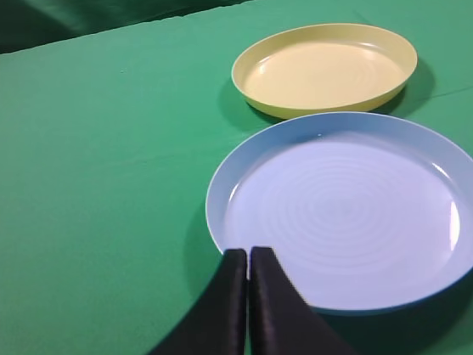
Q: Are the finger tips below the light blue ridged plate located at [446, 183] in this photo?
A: yes
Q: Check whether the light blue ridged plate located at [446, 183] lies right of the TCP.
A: yes
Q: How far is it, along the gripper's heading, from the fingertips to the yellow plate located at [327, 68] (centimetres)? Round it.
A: 40cm
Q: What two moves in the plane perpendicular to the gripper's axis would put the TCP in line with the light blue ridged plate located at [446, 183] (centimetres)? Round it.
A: right by 15cm and down by 5cm
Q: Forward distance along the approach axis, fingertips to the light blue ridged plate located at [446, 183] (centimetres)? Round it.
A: 19cm
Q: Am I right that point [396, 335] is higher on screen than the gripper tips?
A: no
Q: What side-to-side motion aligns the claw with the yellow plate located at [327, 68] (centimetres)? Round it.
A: right by 9cm
